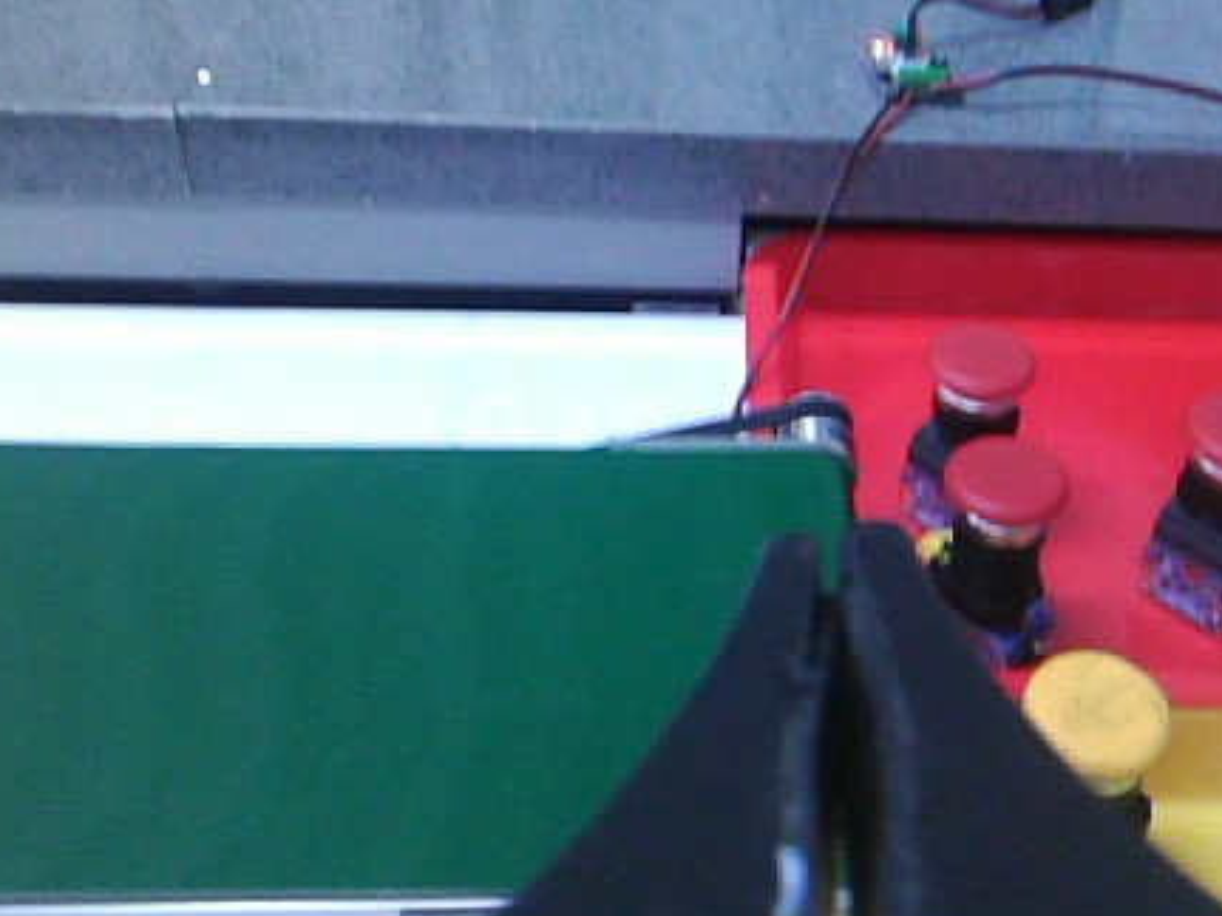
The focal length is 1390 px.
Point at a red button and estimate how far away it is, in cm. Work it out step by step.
Pixel: (1010, 483)
Edges: (950, 458), (1061, 502)
Size in the image = sqrt((1061 - 950)^2 + (502 - 458)^2) = 119 px
Real size: about 3.6 cm
Depth = focal length * real size / size in the image = 1390 * 3.6 / 119 = 42.1 cm
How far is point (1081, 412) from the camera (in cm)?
57.3
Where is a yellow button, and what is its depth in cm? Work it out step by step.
Pixel: (1098, 704)
Edges: (1050, 660), (1150, 760)
Size in the image = sqrt((1150 - 1050)^2 + (760 - 660)^2) = 141 px
Real size: about 3.4 cm
Depth = focal length * real size / size in the image = 1390 * 3.4 / 141 = 33.5 cm
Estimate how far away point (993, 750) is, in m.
0.079
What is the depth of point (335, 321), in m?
0.595
